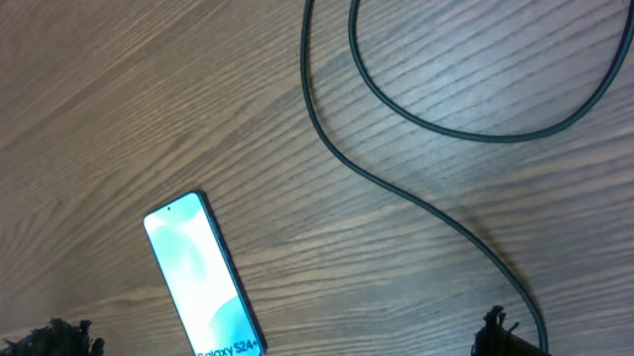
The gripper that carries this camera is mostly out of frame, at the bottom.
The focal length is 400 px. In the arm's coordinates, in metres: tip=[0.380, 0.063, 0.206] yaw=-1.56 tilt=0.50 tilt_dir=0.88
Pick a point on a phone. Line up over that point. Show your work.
Phone: at (181, 229)
Going straight down, the gripper lands at: (396, 215)
Error right in the picture ≈ -0.189 m
Error up in the picture ≈ -0.024 m
Picture right, in the arm's axes = (cos(yaw), sin(yaw)) = (cos(-1.56), sin(-1.56)) = (0.011, -1.000)
Picture up, in the arm's axes = (-sin(yaw), cos(yaw)) = (1.000, 0.011)
Move = error right × picture right + error up × picture up = -0.189 × (0.011, -1.000) + (-0.024) × (1.000, 0.011) = (-0.026, 0.189) m
Goal = tip + move = (0.380, 0.063) + (-0.026, 0.189) = (0.354, 0.252) m
Length of the move = √((-0.026)² + 0.189²) = 0.191 m
Lined up before moving (within 0.02 m)? 0.191 ≥ 0.02, so no
